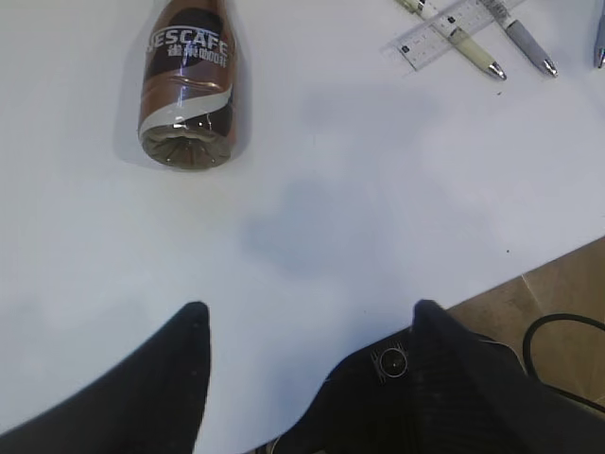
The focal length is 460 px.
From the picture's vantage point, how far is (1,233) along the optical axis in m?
0.289

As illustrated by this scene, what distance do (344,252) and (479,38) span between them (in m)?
0.213

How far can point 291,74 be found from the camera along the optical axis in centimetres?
34.7

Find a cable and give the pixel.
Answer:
(527, 345)

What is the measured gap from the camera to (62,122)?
0.313m

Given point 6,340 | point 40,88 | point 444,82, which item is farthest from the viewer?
point 444,82

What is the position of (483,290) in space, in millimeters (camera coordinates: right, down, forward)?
(125, 55, 324)

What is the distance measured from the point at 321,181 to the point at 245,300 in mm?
98

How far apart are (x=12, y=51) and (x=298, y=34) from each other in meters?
0.200

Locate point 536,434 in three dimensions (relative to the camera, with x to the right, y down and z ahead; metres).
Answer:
(0.032, 0.031, 0.065)

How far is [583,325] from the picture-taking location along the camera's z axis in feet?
3.795

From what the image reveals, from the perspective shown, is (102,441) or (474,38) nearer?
(102,441)

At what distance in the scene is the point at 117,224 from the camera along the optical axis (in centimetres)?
30.1

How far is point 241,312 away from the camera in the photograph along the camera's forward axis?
0.975 ft

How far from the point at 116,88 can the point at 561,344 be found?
1.151 m

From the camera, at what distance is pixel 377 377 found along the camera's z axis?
29.9 centimetres

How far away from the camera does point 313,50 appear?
0.355 metres

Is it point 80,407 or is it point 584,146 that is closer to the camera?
point 80,407
